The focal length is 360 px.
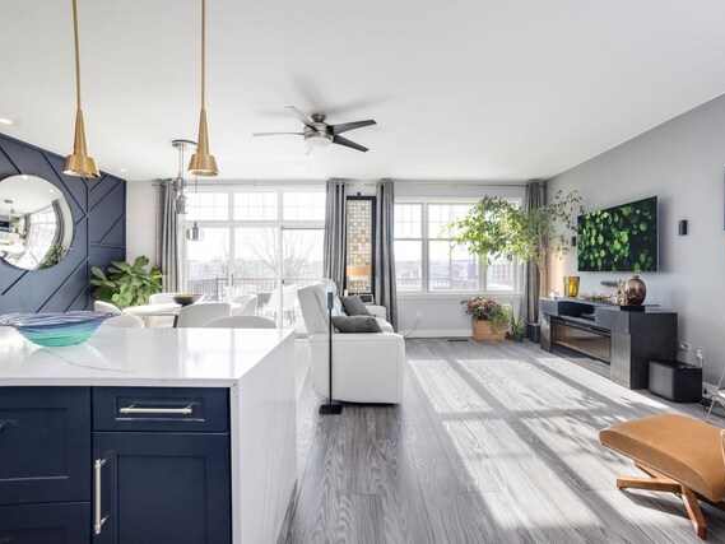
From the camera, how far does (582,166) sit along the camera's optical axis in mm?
5004

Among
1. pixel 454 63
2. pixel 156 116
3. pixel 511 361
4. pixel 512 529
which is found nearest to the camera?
pixel 512 529

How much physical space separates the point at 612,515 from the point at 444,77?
290 centimetres

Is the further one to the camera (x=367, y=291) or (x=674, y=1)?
(x=367, y=291)

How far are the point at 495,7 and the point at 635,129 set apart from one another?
2.74 metres

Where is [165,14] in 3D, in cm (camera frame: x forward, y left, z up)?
(211, 114, 149)

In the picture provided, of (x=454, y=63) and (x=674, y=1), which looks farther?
(x=454, y=63)

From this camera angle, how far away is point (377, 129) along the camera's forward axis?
12.5 feet

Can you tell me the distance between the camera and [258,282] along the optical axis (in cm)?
626

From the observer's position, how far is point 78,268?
204 inches

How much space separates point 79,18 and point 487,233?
492 centimetres

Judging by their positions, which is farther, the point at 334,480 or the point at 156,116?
the point at 156,116

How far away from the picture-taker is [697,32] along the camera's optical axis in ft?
7.23

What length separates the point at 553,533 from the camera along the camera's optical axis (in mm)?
1596

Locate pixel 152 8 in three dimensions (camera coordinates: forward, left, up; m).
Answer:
(2.06, 1.19, 1.49)

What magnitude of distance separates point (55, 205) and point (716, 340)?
7.37 metres

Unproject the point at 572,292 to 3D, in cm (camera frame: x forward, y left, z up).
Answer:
(476, -277, -27)

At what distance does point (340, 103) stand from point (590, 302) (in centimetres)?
352

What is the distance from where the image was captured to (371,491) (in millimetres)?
1899

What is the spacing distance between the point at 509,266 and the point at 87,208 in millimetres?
6630

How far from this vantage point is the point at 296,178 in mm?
5912

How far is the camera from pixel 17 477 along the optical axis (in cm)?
106

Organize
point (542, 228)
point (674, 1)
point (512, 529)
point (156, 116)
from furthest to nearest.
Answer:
point (542, 228)
point (156, 116)
point (674, 1)
point (512, 529)
